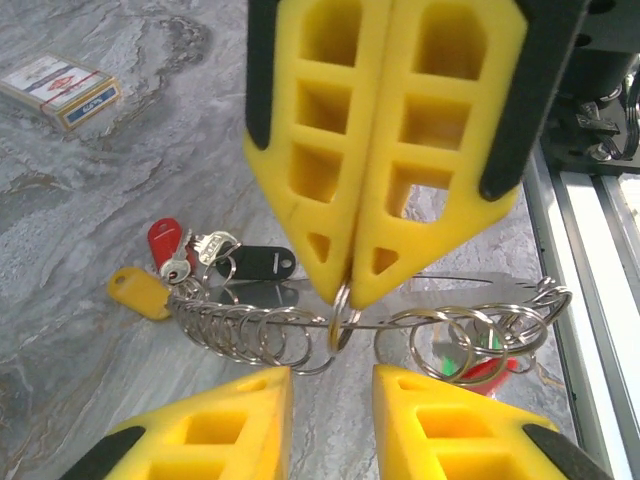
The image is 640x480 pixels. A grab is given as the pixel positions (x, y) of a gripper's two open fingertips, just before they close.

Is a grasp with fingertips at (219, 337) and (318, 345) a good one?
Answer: No

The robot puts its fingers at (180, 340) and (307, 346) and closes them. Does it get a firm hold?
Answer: No

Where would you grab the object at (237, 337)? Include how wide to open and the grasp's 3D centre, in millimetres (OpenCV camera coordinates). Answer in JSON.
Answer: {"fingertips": [[212, 382], [246, 299]], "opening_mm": 36, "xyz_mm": [-38, 39, 158]}

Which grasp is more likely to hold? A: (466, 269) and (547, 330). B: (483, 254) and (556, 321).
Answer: B

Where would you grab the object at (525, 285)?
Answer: [[496, 266], [540, 307]]

